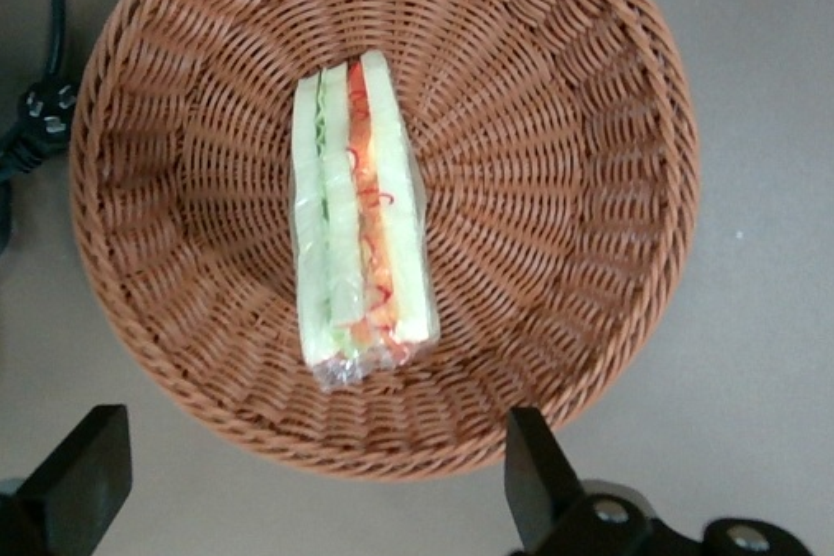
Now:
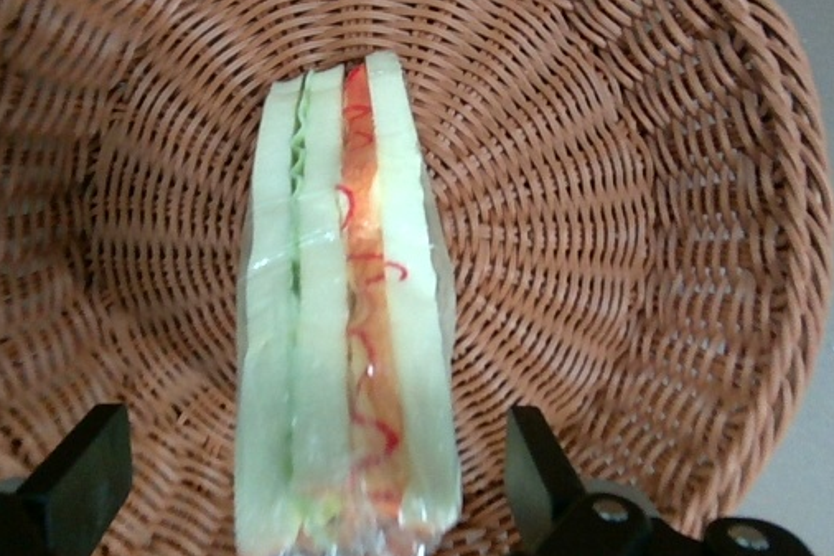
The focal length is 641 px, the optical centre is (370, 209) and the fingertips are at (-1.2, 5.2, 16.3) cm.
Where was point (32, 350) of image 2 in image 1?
[156, 277]
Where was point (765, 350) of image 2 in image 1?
[658, 233]
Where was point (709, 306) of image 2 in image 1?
[623, 208]
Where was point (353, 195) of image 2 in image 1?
[357, 153]
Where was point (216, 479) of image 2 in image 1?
[287, 360]
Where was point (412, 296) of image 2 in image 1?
[397, 212]
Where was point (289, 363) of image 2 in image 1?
[324, 258]
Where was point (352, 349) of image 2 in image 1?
[362, 247]
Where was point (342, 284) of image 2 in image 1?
[354, 209]
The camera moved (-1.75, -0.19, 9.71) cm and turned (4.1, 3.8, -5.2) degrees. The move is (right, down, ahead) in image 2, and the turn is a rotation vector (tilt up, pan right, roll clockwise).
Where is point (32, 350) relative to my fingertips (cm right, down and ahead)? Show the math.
Match in image 1: (156, 277)
Lens distortion: small
Corrected for the turn = (156, 277) rotated by (-4.1, -3.8, 5.2) degrees = (98, 304)
Shift in x = 98 - 32 = 66 px
Pixels from centre = 98 - 370 = -272 px
Depth = (focal length * move right - pixels from centre * move ahead) / shift = (641 * (-1.75) - (-272) * 9.71) / 66 = (-1121.75 - (-2641.12)) / 66 = 1519.37 / 66 = 23.0 cm
Right of the camera = (x - centre x) * depth / focal length = (32 - 370) * 23.0 / 641 = -12.1 cm
Down from the camera = (y - centre y) * depth / focal length = (350 - 209) * 23.0 / 641 = 5.1 cm
From the fingertips = (right, down, depth) - fingertips = (-12.1, 5.1, 23.0) - (-1.2, 5.2, 16.3) = (-10.9, -0.1, 6.7) cm
Between the fingers? no
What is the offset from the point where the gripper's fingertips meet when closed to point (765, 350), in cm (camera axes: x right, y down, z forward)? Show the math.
Match in image 1: (658, 233)
Lens distortion: small
Corrected for the turn = (658, 233) rotated by (-4.1, -3.8, 5.2) degrees = (605, 301)
Shift in x = 605 - 765 = -160 px
Pixels from centre = 605 - 370 = 235 px
Depth = (focal length * move right - pixels from centre * move ahead) / shift = (641 * (-1.75) - 235 * 9.71) / (-160) = (-1121.75 - 2281.85) / (-160) = -3403.6 / (-160) = 21.3 cm
Right of the camera = (x - centre x) * depth / focal length = (765 - 370) * 21.3 / 641 = 13.1 cm
Down from the camera = (y - centre y) * depth / focal length = (350 - 209) * 21.3 / 641 = 4.7 cm
From the fingertips = (right, down, depth) - fingertips = (13.1, 4.7, 21.3) - (-1.2, 5.2, 16.3) = (14.3, -0.5, 5.0) cm
Between the fingers? no
